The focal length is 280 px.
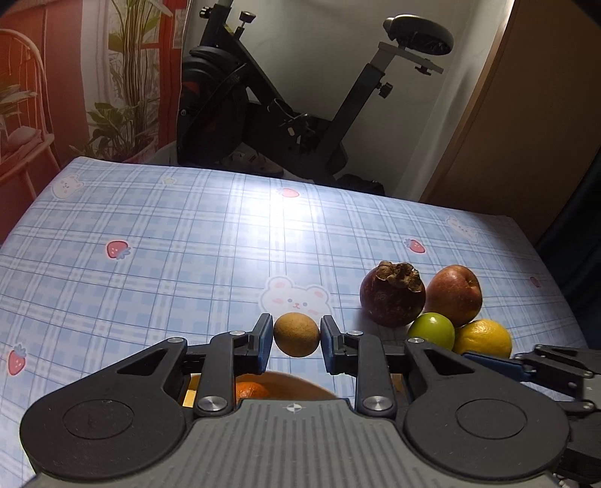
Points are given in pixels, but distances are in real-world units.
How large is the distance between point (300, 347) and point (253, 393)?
52mm

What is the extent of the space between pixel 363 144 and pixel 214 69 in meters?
0.69

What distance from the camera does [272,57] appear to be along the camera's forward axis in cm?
97.7

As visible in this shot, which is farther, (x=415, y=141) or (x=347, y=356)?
(x=415, y=141)

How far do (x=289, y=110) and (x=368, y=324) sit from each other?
692 millimetres

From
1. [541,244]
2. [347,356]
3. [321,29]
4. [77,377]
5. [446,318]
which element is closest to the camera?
[347,356]

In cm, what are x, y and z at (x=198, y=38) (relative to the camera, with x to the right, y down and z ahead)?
(-39.1, -83.4, 78.3)

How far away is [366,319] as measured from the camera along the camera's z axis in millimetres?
247

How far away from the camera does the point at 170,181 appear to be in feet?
1.06

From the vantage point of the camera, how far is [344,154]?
92.3cm

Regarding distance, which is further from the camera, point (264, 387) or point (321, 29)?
point (321, 29)

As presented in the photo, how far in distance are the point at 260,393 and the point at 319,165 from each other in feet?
2.92

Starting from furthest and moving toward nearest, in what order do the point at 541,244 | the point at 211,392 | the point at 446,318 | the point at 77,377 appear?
the point at 541,244 → the point at 446,318 → the point at 77,377 → the point at 211,392

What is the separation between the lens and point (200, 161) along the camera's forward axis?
1.08 meters

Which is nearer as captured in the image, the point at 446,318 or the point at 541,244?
the point at 446,318

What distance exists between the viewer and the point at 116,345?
17.6cm

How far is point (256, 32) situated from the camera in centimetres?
91.6

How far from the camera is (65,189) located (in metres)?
0.27

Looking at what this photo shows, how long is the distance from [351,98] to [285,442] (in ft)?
2.92

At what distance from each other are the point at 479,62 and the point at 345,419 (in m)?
0.77

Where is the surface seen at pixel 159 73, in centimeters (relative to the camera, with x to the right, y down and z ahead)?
(-44.7, -57.8, 66.9)

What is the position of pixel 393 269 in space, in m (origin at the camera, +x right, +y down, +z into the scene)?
(0.077, 0.011, 0.224)

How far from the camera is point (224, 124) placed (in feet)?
3.10
